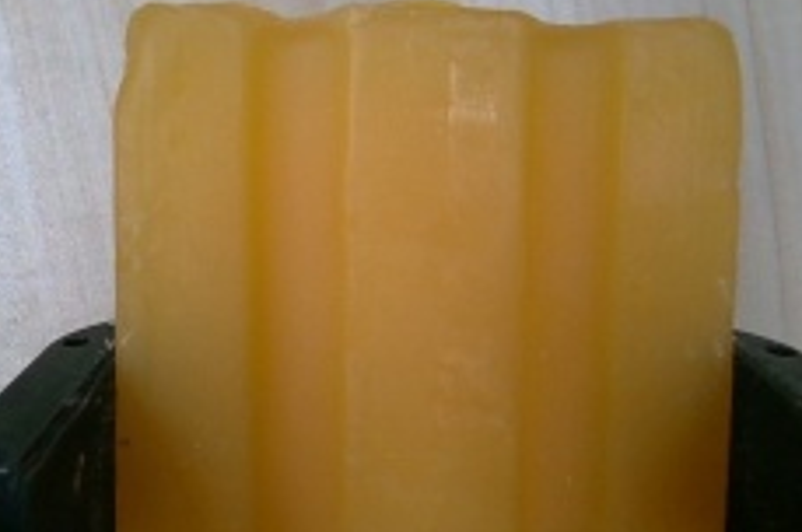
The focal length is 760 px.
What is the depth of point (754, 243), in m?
0.18
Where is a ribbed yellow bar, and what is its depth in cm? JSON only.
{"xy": [422, 323], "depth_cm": 7.6}
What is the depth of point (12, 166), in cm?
17.1
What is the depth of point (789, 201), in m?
0.18
